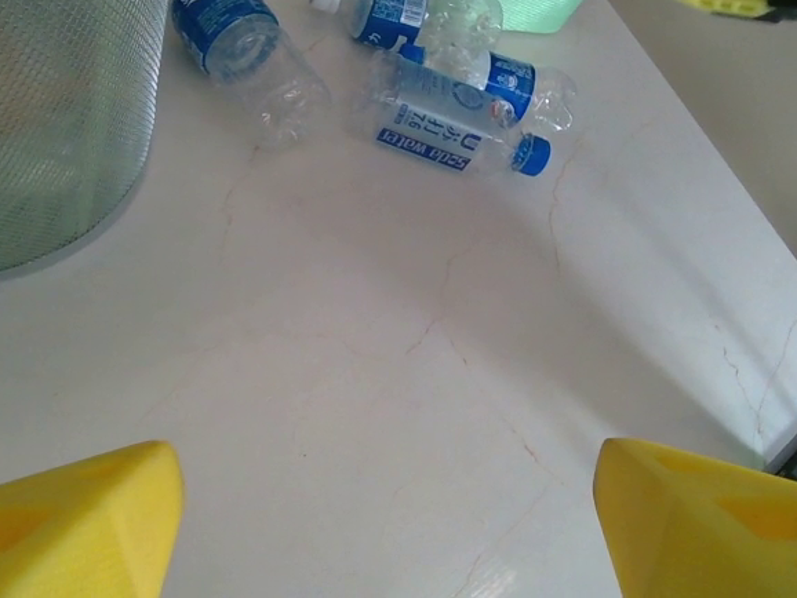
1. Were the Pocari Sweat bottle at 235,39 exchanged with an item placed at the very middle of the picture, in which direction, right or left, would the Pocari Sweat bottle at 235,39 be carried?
right
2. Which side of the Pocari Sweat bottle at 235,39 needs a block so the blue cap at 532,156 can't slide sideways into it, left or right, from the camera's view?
right
